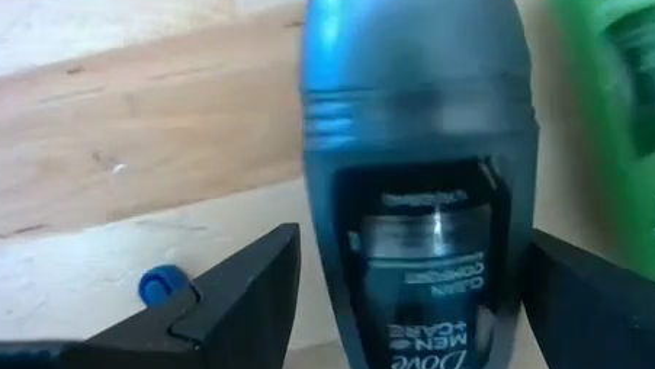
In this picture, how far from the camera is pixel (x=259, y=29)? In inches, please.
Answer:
4.8 in
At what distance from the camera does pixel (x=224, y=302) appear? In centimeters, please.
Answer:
7.1 cm
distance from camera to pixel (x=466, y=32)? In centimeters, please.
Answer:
7.9 cm
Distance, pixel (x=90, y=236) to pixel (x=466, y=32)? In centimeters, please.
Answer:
10.7 cm
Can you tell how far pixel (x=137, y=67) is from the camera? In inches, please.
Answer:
4.9 in
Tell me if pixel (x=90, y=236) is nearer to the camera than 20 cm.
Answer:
Yes
